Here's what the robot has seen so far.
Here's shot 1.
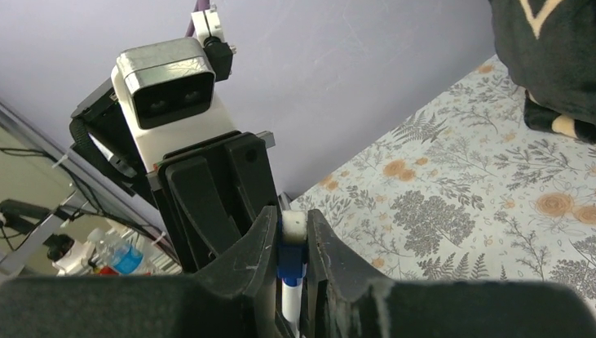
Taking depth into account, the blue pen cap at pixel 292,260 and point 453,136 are 60.3 cm apart.
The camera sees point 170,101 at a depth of 18.1 cm.
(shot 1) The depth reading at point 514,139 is 56.8 cm.
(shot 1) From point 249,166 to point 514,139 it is 52.8 cm.
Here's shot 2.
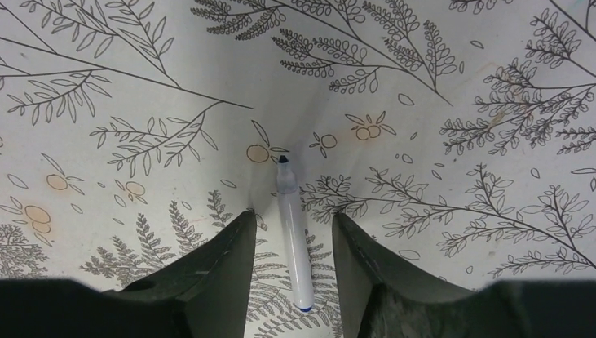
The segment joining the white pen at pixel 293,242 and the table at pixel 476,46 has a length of 10.3 cm.
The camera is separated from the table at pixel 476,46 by 11.2 cm.
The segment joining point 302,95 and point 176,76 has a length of 4.4 cm.
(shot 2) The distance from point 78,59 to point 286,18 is 7.3 cm.
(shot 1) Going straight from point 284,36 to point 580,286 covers 60.7 cm.
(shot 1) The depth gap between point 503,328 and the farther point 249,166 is 16.9 cm.
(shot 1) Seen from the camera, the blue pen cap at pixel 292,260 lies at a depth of 13.2 cm.
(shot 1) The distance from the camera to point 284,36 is 70.3 cm.
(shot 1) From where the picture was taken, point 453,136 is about 65.2 cm away.
